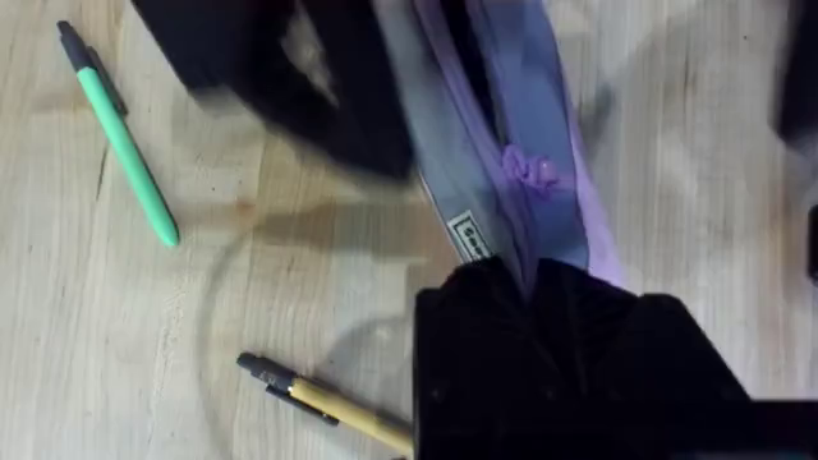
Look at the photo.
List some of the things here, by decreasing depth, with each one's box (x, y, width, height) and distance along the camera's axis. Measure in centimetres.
- green pen: [58, 20, 121, 227]; 26.3 cm
- yellow pen: [236, 353, 178, 103]; 25.0 cm

